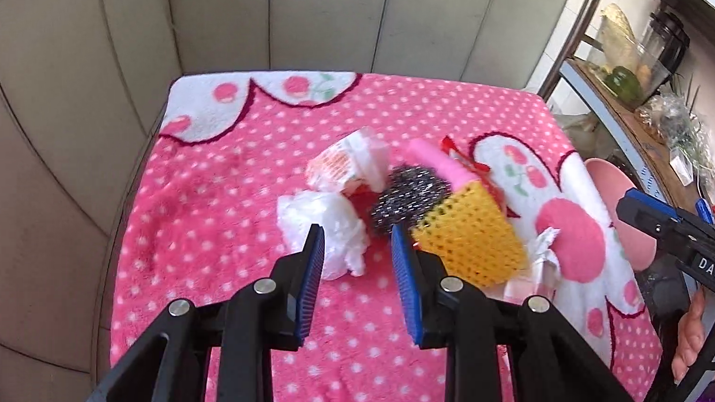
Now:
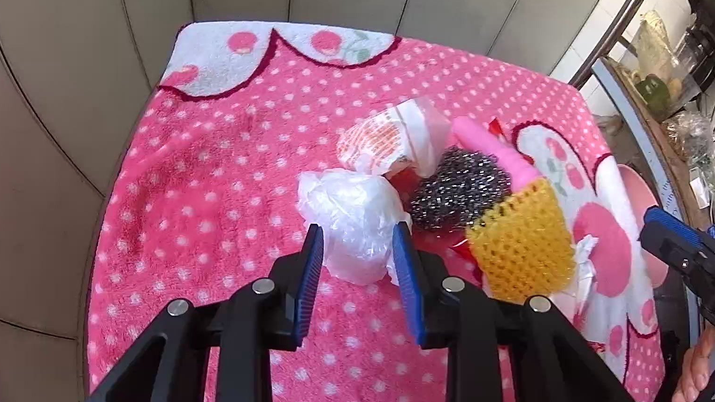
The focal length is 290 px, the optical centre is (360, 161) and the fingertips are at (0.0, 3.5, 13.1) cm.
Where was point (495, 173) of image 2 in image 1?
[434, 181]
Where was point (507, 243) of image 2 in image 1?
[450, 238]
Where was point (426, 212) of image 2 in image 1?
[381, 220]
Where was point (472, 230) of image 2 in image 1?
[418, 230]
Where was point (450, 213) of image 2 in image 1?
[402, 219]
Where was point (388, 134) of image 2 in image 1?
[341, 160]
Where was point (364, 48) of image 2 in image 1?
[330, 88]
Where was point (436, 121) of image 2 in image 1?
[377, 146]
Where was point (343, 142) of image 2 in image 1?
[309, 170]
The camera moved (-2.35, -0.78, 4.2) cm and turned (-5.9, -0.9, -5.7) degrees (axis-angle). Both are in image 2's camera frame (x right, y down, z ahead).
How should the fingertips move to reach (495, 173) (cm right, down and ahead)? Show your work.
Match in image 1: (434, 181)
Lens distortion: too large to triangulate
Estimated depth ≈ 15.2 cm
Right of the camera ≈ 7.7 cm
Down from the camera ≈ 0.7 cm
Offset = (right, down, depth) − fingertips = (7.7, 0.7, 15.2) − (0.0, 3.5, 13.1) = (7.7, -2.8, 2.1) cm
Between the fingers? no
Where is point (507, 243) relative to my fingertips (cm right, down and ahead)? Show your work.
Match in image 1: (450, 238)
Lens distortion: too large to triangulate
Estimated depth ≈ 13.6 cm
Right of the camera ≈ 7.9 cm
Down from the camera ≈ 4.4 cm
Offset = (right, down, depth) − fingertips = (7.9, 4.4, 13.6) − (0.0, 3.5, 13.1) = (7.9, 0.9, 0.5) cm
Between the fingers? no
